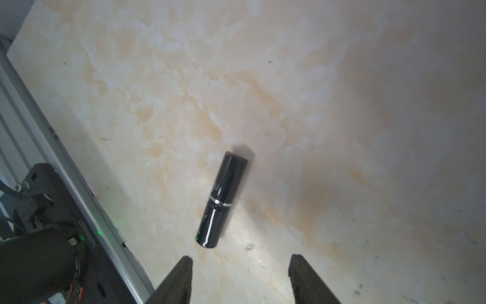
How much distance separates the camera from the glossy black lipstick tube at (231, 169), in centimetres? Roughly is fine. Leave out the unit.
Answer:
13
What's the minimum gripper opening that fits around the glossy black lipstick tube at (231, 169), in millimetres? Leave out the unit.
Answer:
19
